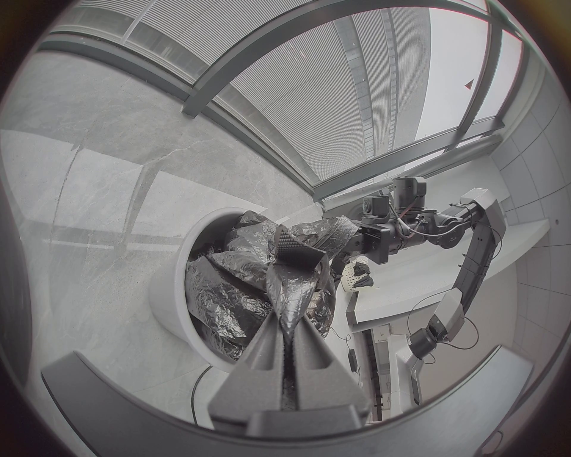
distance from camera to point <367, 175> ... 58.0 inches
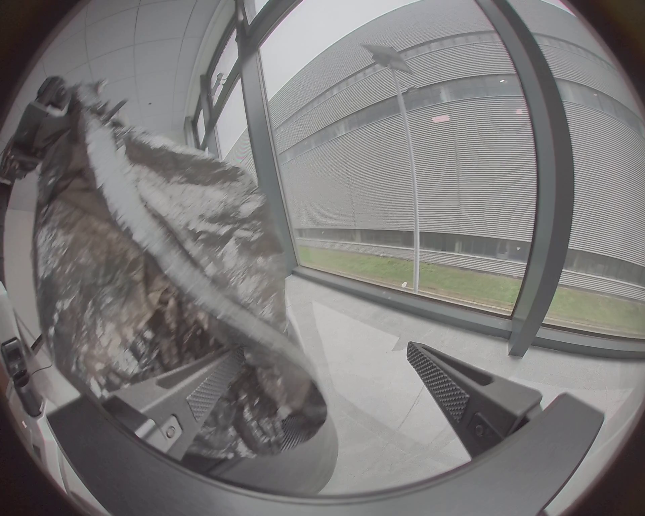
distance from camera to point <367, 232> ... 33.6 inches
